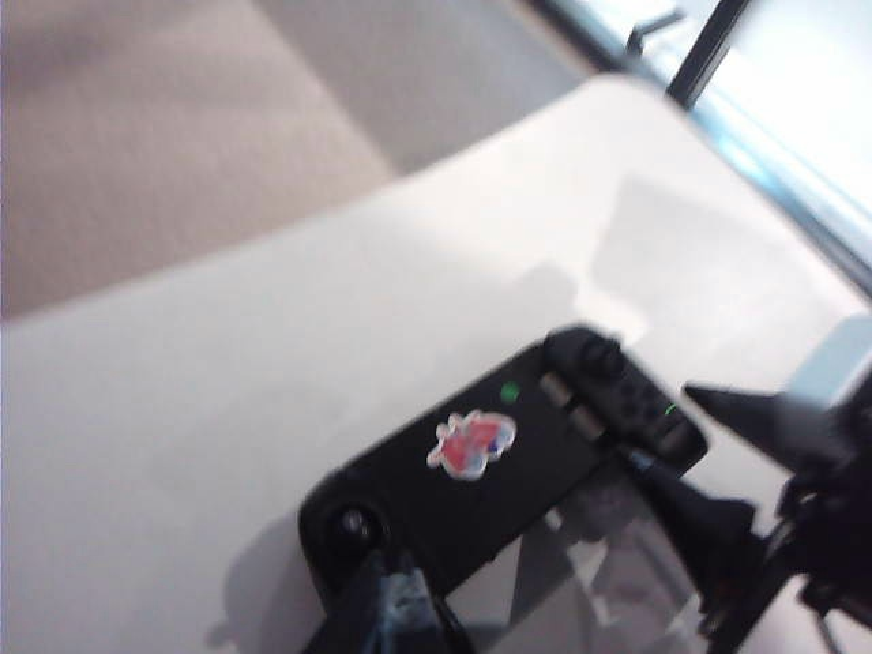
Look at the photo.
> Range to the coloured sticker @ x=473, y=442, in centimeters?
around 33.0 cm
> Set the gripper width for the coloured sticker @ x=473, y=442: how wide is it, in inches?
around 1.4 in
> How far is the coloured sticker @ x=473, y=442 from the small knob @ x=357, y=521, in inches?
around 3.0 in
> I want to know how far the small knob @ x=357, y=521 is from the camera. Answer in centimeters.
around 28.9 cm
